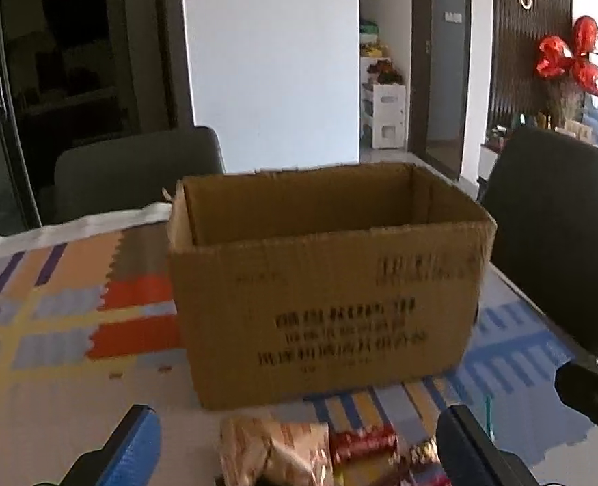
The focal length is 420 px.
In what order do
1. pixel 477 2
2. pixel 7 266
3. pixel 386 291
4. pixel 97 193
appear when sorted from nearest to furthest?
pixel 386 291 → pixel 7 266 → pixel 97 193 → pixel 477 2

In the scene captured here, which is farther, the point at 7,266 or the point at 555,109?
the point at 555,109

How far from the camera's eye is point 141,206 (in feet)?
2.720

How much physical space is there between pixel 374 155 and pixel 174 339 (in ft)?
11.015

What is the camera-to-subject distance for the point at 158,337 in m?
0.413

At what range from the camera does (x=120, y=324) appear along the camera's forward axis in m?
0.434

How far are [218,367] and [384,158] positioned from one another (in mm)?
3363

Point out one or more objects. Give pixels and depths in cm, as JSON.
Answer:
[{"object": "cardboard box", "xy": [331, 284], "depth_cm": 27.9}]

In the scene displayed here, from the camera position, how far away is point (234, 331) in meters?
0.285

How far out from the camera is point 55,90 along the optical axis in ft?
8.667

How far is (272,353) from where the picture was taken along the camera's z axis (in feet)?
0.985

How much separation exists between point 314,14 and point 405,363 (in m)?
1.341

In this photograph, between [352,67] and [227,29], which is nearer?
[227,29]

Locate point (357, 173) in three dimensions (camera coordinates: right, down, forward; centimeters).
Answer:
(5.6, -6.7, 39.9)

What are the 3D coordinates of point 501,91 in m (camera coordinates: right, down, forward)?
(1.264, -0.991, 2.323)

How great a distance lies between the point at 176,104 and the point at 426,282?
1300mm

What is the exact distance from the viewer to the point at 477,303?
0.310 metres

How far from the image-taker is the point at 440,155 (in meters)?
3.483
